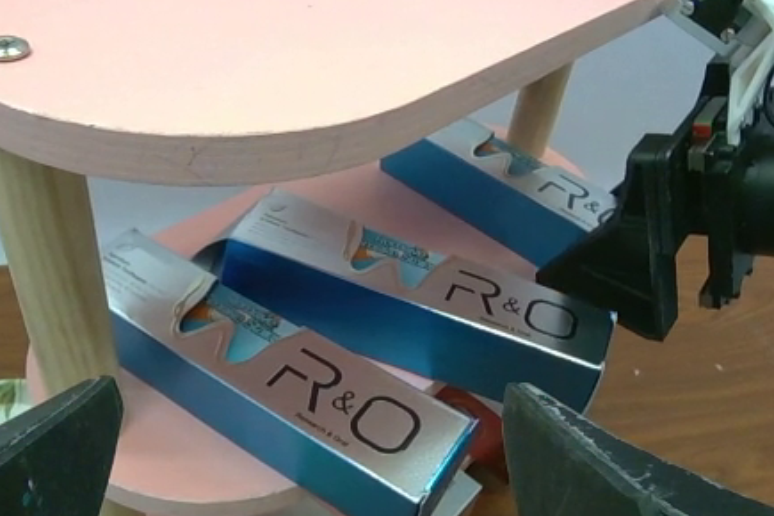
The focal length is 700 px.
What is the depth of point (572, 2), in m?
0.269
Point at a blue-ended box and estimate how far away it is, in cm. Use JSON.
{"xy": [520, 200], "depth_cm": 39.6}
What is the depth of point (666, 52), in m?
0.719
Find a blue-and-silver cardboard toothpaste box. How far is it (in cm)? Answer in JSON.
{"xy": [349, 431], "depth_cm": 26.3}
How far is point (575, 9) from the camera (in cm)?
26.4
